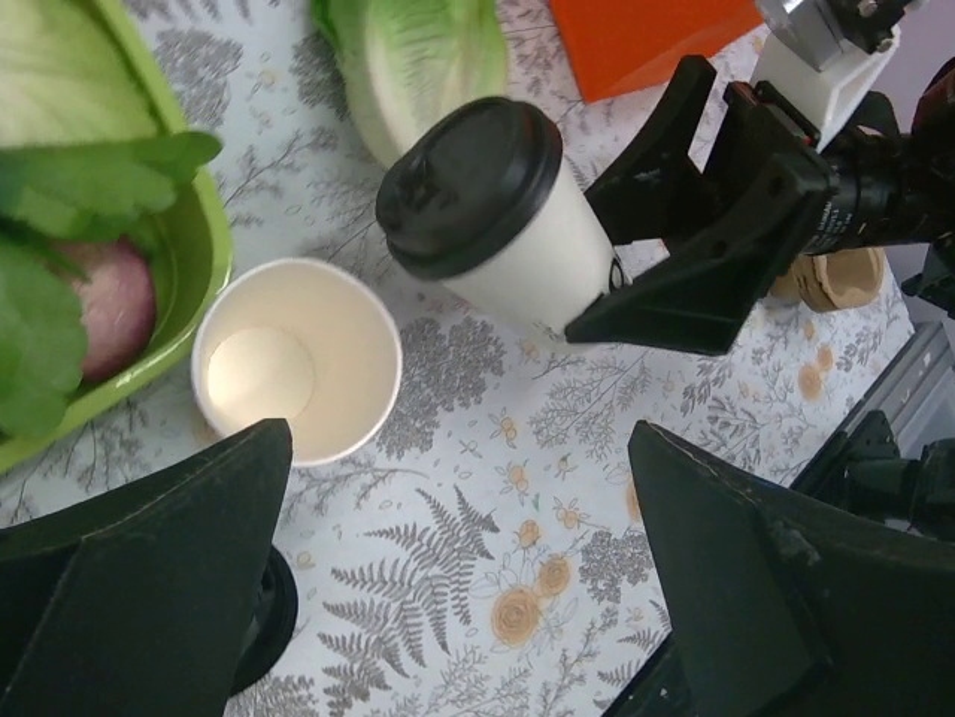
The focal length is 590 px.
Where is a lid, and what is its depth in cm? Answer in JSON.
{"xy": [458, 197], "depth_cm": 23.3}
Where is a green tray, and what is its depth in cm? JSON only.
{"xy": [194, 247], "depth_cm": 28.1}
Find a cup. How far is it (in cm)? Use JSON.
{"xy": [296, 342], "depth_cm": 34.8}
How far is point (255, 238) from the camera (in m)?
0.348
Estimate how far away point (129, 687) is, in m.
0.080
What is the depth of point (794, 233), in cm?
23.1
